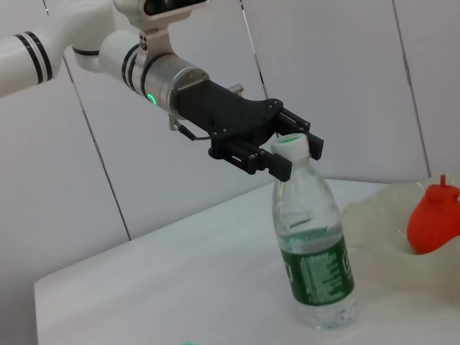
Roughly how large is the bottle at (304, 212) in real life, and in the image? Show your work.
True size ≈ 18.1 cm
Edge pixels: (288, 135), (330, 329)
Size in the image = √((330 - 288)² + (329 - 135)²) = 198 px
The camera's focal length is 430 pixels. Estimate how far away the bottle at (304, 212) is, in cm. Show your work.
Distance = focal length × true size / size in the image = 430 × 18.1 / 198 = 39.3 cm
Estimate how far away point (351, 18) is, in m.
0.740
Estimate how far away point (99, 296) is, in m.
0.645
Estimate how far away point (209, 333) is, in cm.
45.5
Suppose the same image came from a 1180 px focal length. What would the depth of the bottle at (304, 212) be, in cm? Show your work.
Distance = focal length × true size / size in the image = 1180 × 18.1 / 198 = 107.9 cm
